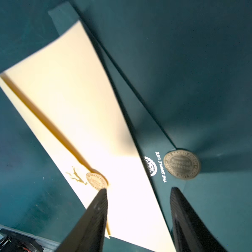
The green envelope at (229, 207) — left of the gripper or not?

No

